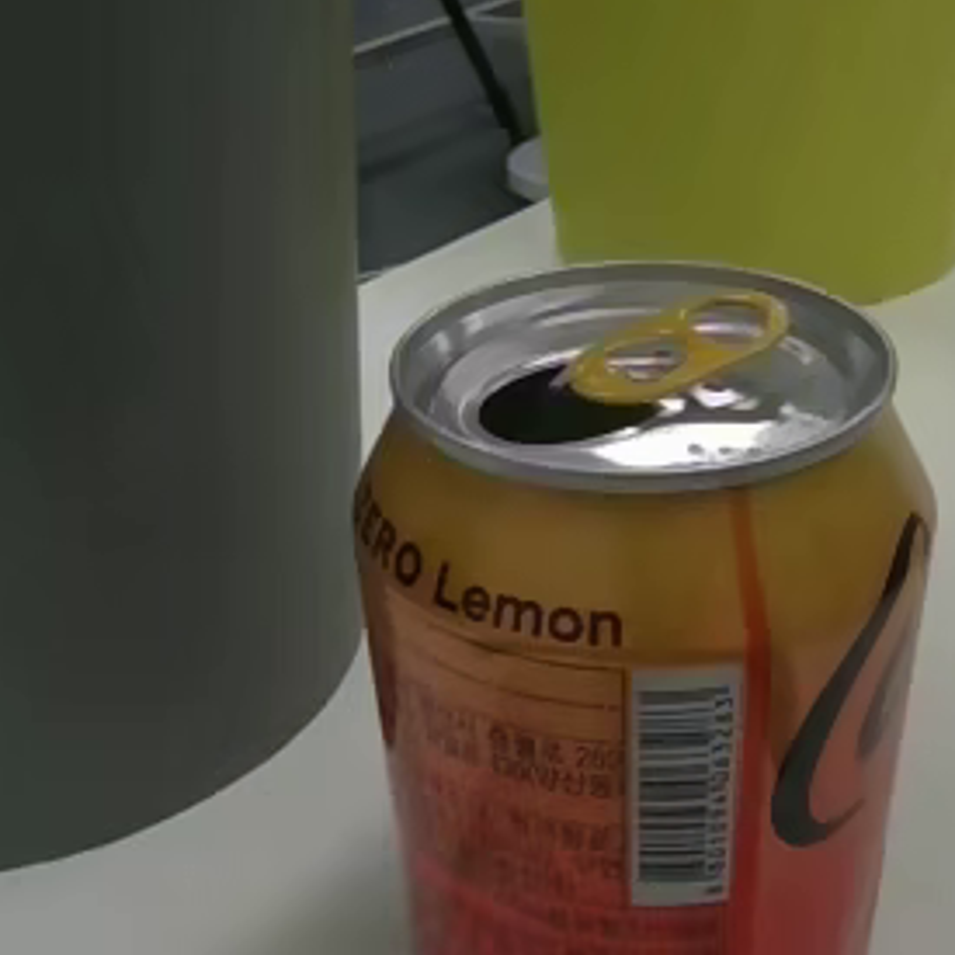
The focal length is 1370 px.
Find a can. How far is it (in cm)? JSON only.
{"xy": [644, 633], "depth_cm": 13.1}
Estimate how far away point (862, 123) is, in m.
0.430
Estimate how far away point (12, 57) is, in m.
0.183
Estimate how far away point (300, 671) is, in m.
0.288
